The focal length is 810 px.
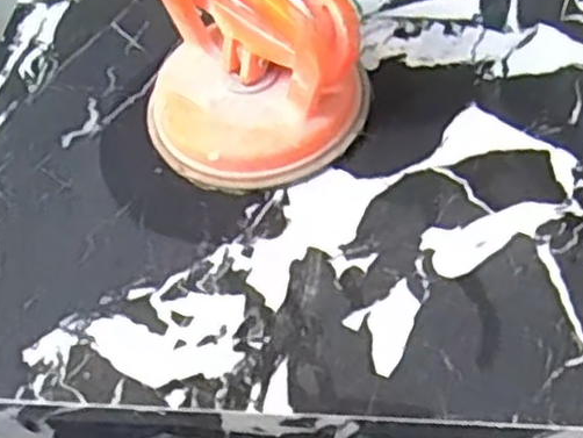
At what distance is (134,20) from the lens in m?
0.494

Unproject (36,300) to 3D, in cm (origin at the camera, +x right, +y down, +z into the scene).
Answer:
(-11.9, 3.8, 39.2)

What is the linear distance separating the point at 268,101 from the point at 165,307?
113 mm

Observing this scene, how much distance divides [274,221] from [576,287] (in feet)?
0.479

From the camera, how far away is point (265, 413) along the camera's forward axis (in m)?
0.343

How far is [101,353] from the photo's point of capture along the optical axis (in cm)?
37.0

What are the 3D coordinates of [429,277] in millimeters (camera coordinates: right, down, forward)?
(63, 27, 367)

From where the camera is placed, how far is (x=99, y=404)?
0.358 m

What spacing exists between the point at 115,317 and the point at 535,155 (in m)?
0.218

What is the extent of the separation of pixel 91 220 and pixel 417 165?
165 mm

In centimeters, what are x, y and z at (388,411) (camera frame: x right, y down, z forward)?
(4.0, 8.1, 33.4)

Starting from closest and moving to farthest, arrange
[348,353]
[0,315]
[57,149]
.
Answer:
[348,353], [0,315], [57,149]

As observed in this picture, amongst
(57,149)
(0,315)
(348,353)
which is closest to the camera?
(348,353)

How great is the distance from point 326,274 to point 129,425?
11.3 cm

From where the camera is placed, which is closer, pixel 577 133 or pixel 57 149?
pixel 577 133

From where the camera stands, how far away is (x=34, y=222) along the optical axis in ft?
1.378

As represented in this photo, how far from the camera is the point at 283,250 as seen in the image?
0.388 meters

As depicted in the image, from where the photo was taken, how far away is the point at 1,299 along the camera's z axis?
395 mm

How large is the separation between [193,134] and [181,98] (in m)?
0.023

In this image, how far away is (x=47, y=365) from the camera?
0.371 m

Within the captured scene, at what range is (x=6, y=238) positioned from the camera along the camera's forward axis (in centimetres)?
41.8

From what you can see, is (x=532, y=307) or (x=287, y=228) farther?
(x=287, y=228)

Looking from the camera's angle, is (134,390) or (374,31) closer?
(134,390)
